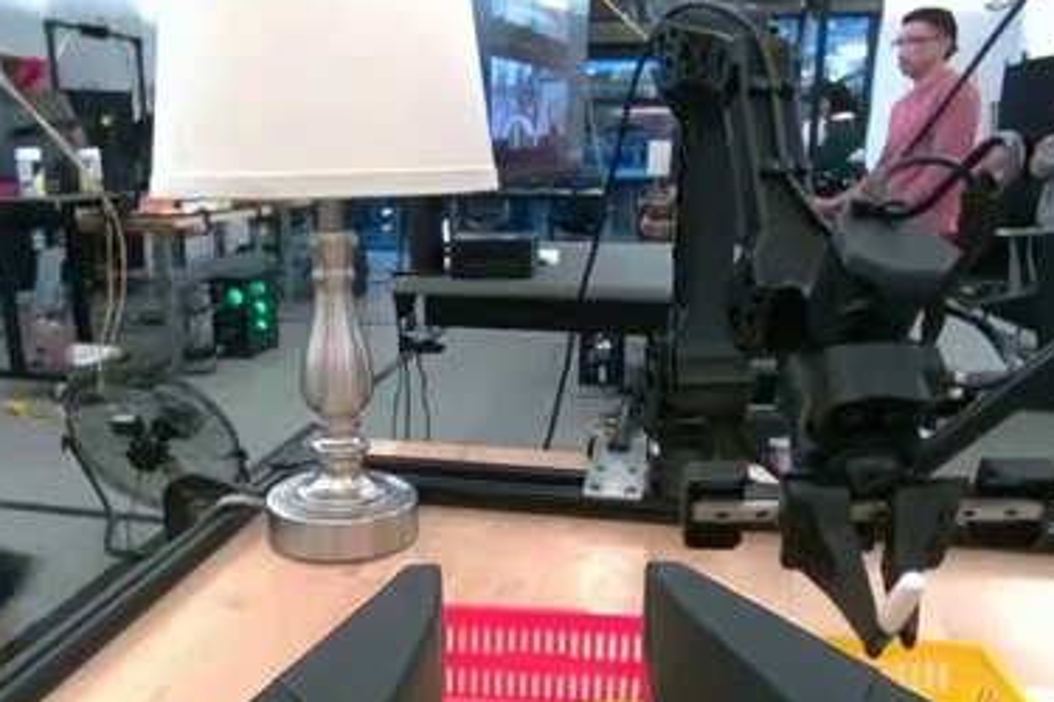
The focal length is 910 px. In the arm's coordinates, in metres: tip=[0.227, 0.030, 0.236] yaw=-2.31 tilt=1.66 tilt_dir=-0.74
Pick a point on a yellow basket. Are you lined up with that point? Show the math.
Yellow basket: at (951, 669)
Where the gripper would land, going straight down: below the picture
Error right in the picture: about 0.245 m
Error up in the picture: about 0.315 m
Picture right, in the arm's axes = (cos(yaw), sin(yaw)) = (cos(-2.31), sin(-2.31)) = (-0.674, -0.739)
Picture up, in the arm's axes = (-sin(yaw), cos(yaw)) = (0.739, -0.674)
Move = error right * picture right + error up * picture up = 0.245 * (-0.674, -0.739) + 0.315 * (0.739, -0.674) = (0.068, -0.393) m
Goal = tip + move = (0.227, 0.030) + (0.068, -0.393) = (0.295, -0.363) m
Distance to move = sqrt(0.068^2 + (-0.393)^2) = 0.399 m
Lined up (within 0.02 m)? 0.399 >= 0.02, so no
